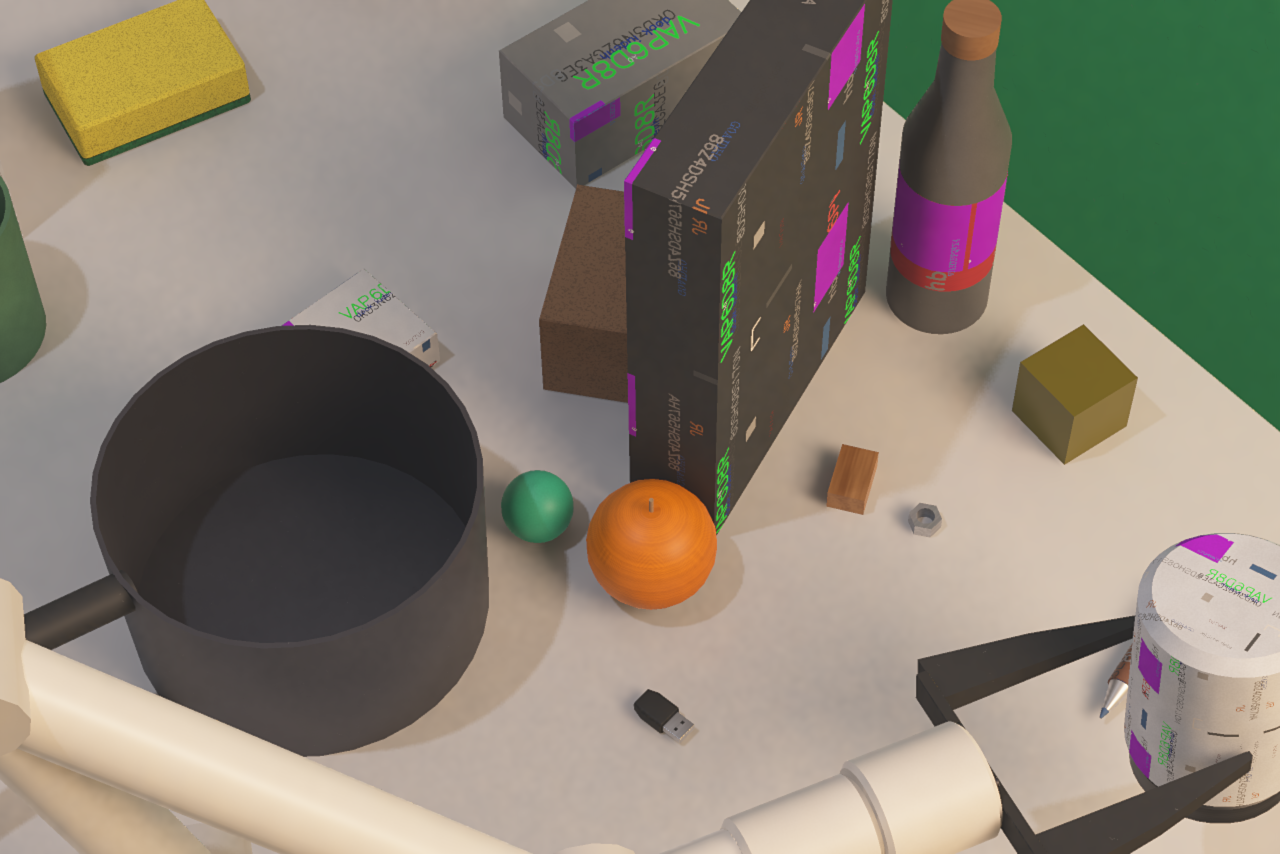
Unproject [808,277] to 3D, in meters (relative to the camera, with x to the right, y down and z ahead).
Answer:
(0.091, -0.080, 1.477)

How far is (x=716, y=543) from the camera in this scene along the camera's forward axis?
146.6 centimetres

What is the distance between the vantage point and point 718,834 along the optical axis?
1.206 meters

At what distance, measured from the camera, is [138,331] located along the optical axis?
1.600 metres

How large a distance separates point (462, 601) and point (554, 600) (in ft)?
0.301

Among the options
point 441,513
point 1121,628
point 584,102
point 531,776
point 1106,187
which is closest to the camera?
point 1121,628

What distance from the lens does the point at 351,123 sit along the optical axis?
1.693 metres

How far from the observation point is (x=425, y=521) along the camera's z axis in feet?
4.972

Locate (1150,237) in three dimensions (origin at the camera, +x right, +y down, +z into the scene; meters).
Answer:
(0.389, -0.144, 2.091)

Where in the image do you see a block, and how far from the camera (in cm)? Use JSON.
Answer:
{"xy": [1074, 394], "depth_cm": 151.0}

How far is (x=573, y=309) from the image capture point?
4.994 ft

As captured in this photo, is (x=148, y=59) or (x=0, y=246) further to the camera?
(x=148, y=59)

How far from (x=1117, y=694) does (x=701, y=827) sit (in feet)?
0.756

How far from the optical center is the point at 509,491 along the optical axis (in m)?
1.491

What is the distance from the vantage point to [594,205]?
156.6 cm

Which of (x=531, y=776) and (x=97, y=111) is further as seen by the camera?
(x=97, y=111)

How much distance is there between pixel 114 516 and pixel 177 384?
0.077 metres

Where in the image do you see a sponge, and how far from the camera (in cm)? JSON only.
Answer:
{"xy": [142, 79], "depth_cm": 166.9}

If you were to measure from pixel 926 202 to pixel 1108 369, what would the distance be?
138 mm
